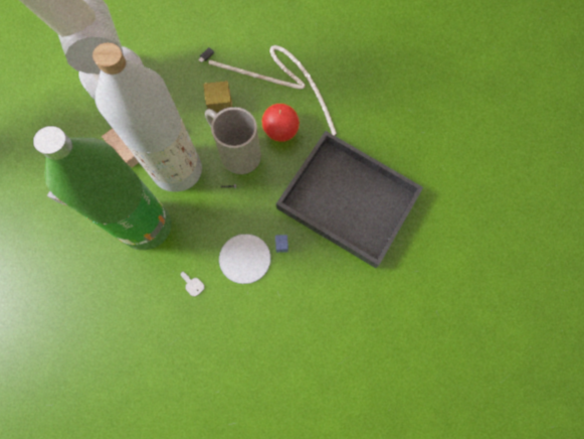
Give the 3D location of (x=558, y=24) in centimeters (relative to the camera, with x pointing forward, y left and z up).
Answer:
(91.8, -58.3, 42.6)

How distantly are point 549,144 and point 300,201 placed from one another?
51.3 centimetres

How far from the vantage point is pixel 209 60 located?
872 mm

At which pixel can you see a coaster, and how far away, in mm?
(244, 259), 759 mm

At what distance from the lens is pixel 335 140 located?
80.0 centimetres

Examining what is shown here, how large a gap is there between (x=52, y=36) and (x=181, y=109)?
288mm

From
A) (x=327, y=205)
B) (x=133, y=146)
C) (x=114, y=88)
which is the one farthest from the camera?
(x=327, y=205)

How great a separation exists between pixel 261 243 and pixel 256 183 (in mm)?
112

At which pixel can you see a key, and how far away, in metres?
[193, 285], 0.747 metres

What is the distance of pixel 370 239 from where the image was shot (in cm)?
77.0

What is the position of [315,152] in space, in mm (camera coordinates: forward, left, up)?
(792, -44, 120)

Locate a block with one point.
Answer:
[217,96]

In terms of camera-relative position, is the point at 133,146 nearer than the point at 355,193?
Yes

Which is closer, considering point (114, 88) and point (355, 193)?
point (114, 88)

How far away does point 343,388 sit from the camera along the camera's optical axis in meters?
0.699

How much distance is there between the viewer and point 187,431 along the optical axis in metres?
0.683

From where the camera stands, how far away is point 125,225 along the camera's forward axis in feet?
2.097

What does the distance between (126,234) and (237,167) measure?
0.217m

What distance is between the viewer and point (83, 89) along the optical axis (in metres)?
0.859

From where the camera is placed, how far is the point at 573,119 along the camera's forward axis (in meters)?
0.849
